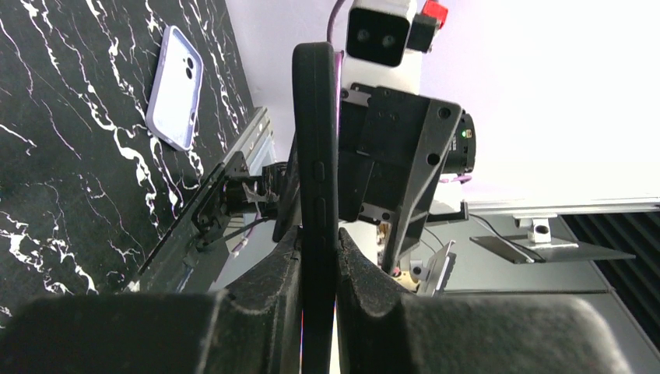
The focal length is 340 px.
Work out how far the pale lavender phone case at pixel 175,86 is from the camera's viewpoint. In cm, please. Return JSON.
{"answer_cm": 43.3}

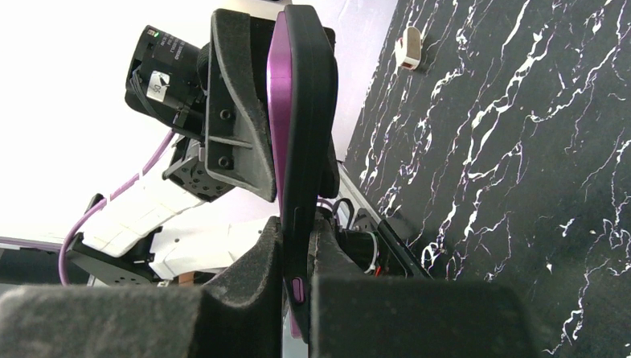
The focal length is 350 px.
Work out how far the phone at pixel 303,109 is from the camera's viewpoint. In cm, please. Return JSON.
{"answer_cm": 9.1}

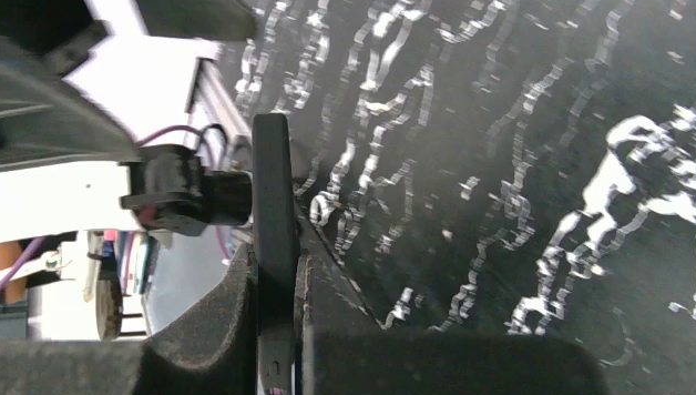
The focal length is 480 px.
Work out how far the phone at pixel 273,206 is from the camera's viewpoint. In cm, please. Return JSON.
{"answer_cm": 13.0}

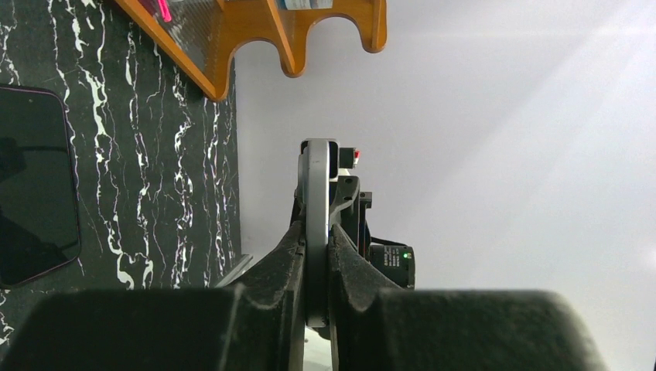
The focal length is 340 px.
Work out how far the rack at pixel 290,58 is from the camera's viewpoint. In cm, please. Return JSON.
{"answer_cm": 52.1}

